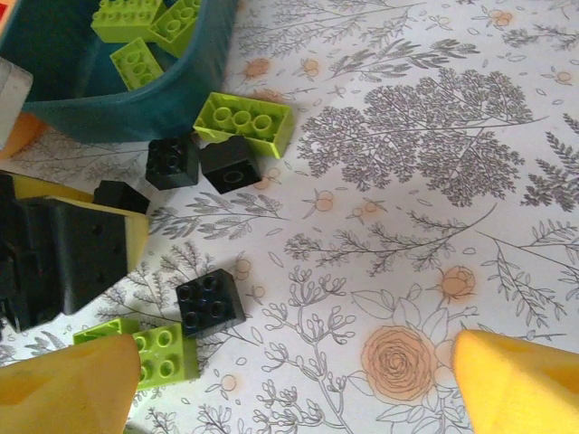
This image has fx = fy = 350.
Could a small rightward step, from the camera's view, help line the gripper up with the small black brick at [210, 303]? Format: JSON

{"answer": "no"}

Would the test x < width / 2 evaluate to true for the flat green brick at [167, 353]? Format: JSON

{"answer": "yes"}

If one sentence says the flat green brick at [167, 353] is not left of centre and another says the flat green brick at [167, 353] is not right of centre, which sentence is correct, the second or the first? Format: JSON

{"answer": "the second"}

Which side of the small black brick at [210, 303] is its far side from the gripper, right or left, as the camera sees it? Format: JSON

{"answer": "left"}

